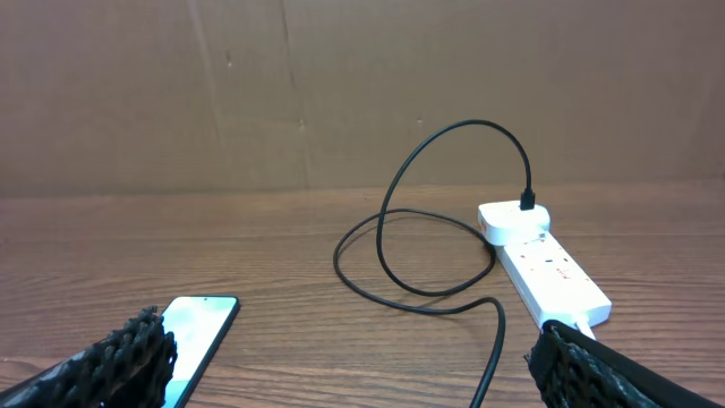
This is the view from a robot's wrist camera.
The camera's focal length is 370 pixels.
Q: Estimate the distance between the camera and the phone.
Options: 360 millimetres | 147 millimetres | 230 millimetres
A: 360 millimetres
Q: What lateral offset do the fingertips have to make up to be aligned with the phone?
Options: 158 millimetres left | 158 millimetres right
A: 158 millimetres left
